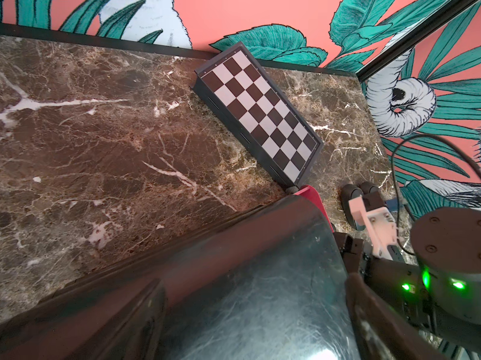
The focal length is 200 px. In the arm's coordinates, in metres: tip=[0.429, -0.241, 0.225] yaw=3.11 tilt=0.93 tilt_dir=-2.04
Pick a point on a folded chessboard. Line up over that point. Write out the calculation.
Folded chessboard: pixel (258, 112)
Spot straight below the gripper: (233, 282)
Offset right in the picture ~ 0.100 m
Offset up in the picture ~ 0.229 m
Picture right, in the arm's axes = (cos(yaw), sin(yaw)) = (cos(3.11), sin(3.11)) = (-1.000, 0.032)
Picture up, in the arm's axes = (-sin(yaw), cos(yaw)) = (-0.032, -1.000)
Move = offset right * picture right + offset up * picture up = 0.100 * (-1.000, 0.032) + 0.229 * (-0.032, -1.000) = (-0.107, -0.226) m
New position = tip + move = (0.429, -0.241) + (-0.107, -0.226) = (0.322, -0.467) m
Distance to move = sqrt((-0.107)**2 + (-0.226)**2) = 0.250 m
Lined up before the move (within 0.02 m)? 0.250 >= 0.02, so no
